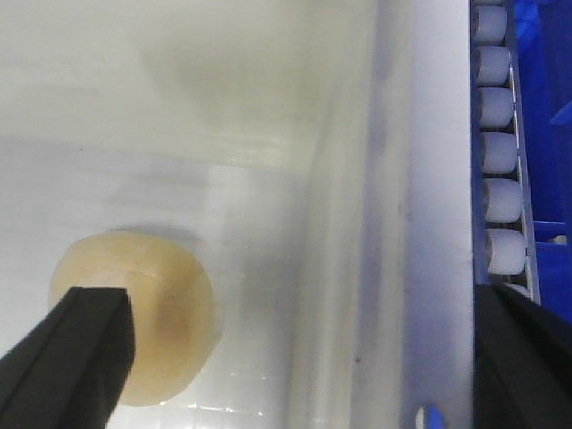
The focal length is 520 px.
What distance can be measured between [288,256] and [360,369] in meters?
0.221

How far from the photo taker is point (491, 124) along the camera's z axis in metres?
0.387

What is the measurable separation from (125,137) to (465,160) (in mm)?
250

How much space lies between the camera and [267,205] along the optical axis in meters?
0.327

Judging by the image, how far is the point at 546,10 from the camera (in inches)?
15.12

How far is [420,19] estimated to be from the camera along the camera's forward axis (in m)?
0.105

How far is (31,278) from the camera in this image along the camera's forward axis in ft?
1.025

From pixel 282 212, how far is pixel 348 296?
0.651ft

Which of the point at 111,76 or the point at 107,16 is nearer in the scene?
the point at 107,16

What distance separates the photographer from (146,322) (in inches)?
9.71

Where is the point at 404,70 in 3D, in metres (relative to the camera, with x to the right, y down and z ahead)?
(0.024, -0.030, 0.107)

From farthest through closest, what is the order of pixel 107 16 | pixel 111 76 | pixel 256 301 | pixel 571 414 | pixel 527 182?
1. pixel 527 182
2. pixel 256 301
3. pixel 111 76
4. pixel 107 16
5. pixel 571 414

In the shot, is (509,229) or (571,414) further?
(509,229)

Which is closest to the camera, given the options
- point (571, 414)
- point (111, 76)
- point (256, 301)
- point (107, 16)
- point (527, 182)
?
point (571, 414)

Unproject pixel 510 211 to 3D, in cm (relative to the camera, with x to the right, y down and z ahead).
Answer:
(15.4, -0.2, 36.3)

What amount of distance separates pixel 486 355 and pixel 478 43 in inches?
13.29

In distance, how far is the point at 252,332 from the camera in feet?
1.012

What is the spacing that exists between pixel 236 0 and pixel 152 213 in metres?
0.175

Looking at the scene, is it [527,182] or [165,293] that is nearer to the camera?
[165,293]

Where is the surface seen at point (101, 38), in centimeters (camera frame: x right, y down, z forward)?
(-7.4, -7.1, 21.0)

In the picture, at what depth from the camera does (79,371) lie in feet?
0.275

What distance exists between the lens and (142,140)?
310mm

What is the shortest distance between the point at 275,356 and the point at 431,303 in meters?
0.230
